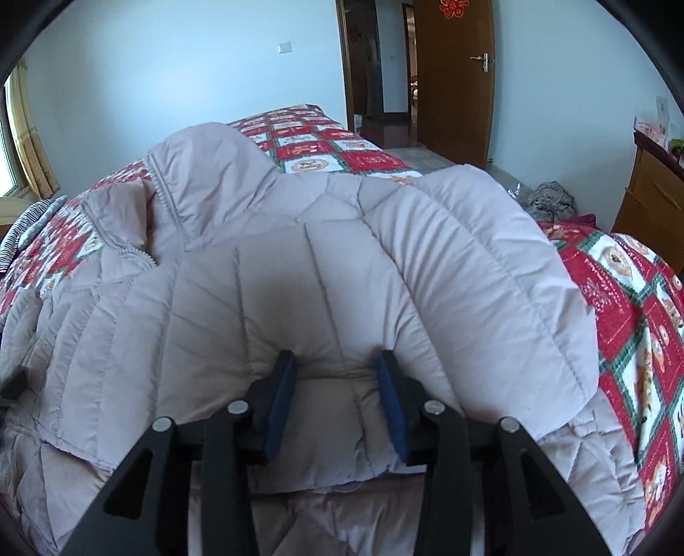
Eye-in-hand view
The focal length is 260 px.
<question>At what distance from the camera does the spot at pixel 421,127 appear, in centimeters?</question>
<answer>209.3 cm</answer>
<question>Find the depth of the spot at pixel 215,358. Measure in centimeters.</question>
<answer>11.4 cm</answer>
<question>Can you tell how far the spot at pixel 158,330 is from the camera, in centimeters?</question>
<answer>12.6 cm</answer>
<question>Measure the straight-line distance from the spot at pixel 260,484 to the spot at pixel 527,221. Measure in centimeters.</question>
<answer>16.8 cm</answer>
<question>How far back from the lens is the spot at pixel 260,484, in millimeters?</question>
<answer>76 mm</answer>
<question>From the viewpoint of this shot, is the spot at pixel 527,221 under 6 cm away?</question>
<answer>no</answer>
